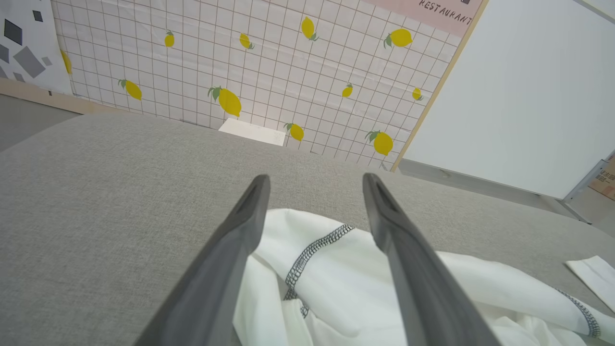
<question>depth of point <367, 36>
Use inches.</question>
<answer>Approx. 27.9 in</answer>
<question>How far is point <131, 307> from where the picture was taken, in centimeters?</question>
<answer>Approx. 14.6 cm</answer>
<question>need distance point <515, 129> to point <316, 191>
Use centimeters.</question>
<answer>Approx. 122.9 cm</answer>
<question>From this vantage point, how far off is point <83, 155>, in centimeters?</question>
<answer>Approx. 25.1 cm</answer>
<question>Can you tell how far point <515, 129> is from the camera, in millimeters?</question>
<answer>Approx. 1045 mm</answer>
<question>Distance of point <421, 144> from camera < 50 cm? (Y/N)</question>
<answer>N</answer>
